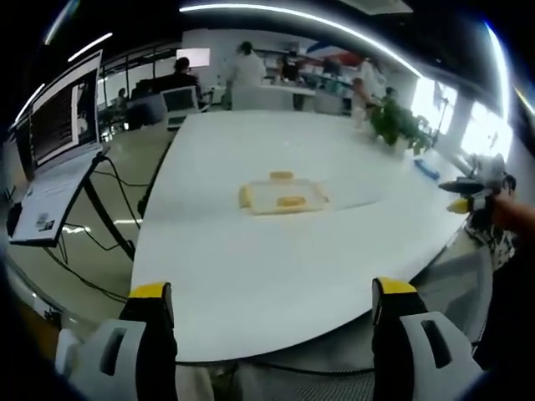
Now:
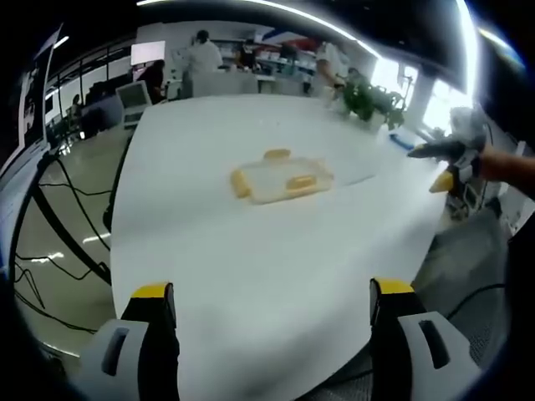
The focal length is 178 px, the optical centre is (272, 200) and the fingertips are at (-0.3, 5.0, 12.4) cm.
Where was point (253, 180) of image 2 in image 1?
[255, 195]
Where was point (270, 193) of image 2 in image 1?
[265, 207]
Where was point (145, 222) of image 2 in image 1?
[168, 217]
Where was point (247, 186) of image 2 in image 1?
[248, 199]
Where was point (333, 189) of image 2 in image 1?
[326, 210]
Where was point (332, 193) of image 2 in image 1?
[324, 213]
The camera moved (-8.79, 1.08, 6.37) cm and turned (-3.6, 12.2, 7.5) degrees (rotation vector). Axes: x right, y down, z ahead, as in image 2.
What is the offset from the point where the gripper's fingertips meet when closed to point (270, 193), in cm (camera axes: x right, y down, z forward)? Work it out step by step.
In image 1: (265, 207)
Lens distortion: small
Without the rotation = (265, 207) rotated by (3.6, -12.2, -7.5) degrees = (227, 199)
Parallax in x = 227 - 270 = -43 px
Pixels from centre = 227 - 272 = -45 px
Depth = (focal length * move right - pixels from centre * move ahead) / parallax = (178 * (-8.79) - (-45) * 6.37) / (-43) = (-1564.62 - (-286.65)) / (-43) = -1277.97 / (-43) = 29.7 cm
Right of the camera = (x - centre x) * depth / focal length = (270 - 272) * 29.7 / 178 = -0.3 cm
Down from the camera = (y - centre y) * depth / focal length = (193 - 200) * 29.7 / 178 = -1.2 cm
Offset = (right, down, depth) - fingertips = (-0.3, -1.2, 29.7) - (-0.3, 5.0, 12.4) = (0.0, -6.2, 17.3) cm
Between the fingers? no
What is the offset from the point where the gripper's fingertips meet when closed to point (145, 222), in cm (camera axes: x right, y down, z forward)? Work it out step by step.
In image 1: (168, 217)
Lens distortion: too large to triangulate
Depth by eye ~ 21.6 cm
Right of the camera ~ -19.3 cm
Down from the camera ~ 3.3 cm
Offset = (right, down, depth) - fingertips = (-19.3, 3.3, 21.6) - (-0.3, 5.0, 12.4) = (-19.0, -1.7, 9.2) cm
Between the fingers? no
